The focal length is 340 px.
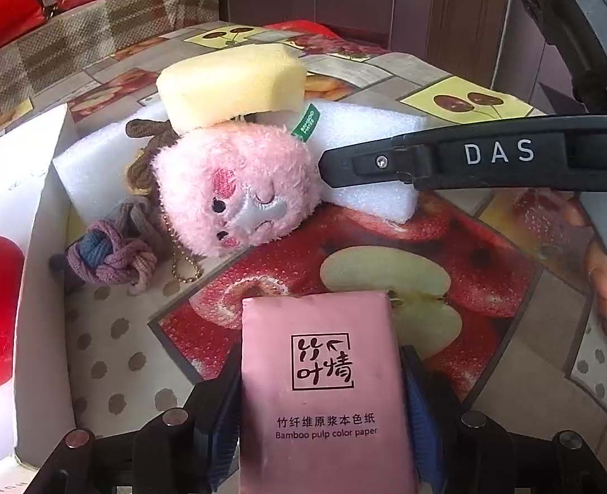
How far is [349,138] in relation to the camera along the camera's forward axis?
152 mm

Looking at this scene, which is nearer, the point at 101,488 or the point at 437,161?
the point at 101,488

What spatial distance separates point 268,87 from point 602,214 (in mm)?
136

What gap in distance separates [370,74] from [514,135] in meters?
0.296

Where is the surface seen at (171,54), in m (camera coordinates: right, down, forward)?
(-0.200, -0.290, 0.432)

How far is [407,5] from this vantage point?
547 mm

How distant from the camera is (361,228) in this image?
174 mm

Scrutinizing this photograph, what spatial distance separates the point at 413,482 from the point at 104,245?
0.139 meters

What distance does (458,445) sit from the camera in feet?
0.214

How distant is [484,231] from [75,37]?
2.539 ft

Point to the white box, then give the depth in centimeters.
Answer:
(28, 298), 10.3 centimeters

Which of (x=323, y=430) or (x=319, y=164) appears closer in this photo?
(x=323, y=430)

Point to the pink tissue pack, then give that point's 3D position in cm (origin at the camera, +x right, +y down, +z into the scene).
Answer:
[324,398], at (0.6, 4.3, 9.0)

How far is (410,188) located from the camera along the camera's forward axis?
15.9cm

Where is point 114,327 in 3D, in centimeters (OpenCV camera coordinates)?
(-8.7, 3.5, 13.8)

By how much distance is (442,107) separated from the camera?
11.16 inches

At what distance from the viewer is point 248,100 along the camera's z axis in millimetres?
125

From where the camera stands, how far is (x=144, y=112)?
178mm

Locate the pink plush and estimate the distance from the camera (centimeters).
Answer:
(237, 194), 13.6 centimeters

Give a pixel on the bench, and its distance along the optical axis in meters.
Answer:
(522, 354), 0.123 meters

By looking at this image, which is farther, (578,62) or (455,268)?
(455,268)
